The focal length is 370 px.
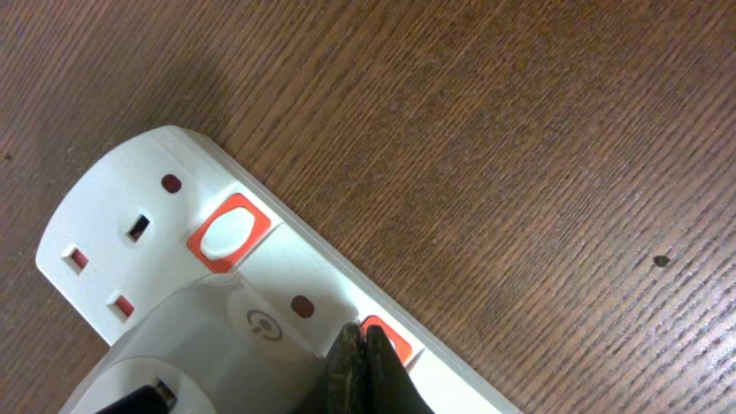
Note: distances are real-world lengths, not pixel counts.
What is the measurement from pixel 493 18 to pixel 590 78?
36 mm

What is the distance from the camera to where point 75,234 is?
119 millimetres

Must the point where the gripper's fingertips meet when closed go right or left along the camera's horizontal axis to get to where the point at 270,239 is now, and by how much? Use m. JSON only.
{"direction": "left", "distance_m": 0.028}

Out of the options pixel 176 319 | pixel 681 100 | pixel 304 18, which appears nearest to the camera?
pixel 176 319

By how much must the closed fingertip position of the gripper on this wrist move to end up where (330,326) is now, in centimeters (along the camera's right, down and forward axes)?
(-0.9, -0.2, 0.9)

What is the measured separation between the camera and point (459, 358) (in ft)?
0.384

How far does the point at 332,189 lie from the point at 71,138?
0.373 feet

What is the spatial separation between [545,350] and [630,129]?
73 mm

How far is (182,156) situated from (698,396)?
0.169 metres

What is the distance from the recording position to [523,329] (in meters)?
0.117

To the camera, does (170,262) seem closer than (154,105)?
Yes

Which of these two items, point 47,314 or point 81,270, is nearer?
point 81,270

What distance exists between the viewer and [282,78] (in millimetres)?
136

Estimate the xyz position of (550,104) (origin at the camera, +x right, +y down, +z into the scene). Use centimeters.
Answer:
(5.9, -3.2, 11.8)

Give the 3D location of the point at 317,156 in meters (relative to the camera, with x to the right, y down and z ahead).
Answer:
(-0.016, -0.017, 0.132)

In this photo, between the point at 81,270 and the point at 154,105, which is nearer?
the point at 81,270

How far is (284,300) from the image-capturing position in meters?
0.105

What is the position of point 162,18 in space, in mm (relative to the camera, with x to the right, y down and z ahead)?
(-80, -74, 146)

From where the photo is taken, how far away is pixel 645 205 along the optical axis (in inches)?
4.40

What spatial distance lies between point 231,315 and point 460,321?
0.073m

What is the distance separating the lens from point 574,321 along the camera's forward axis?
0.114 meters

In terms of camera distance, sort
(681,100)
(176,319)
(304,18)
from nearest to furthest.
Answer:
(176,319), (681,100), (304,18)

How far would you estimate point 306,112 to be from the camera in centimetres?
13.3

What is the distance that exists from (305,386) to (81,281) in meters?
0.087

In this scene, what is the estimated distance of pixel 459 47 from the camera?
0.124 m

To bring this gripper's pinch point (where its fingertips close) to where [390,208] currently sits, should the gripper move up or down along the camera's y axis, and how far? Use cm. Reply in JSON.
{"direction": "up", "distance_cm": 3.4}

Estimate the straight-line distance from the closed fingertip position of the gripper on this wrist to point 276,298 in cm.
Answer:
2.8
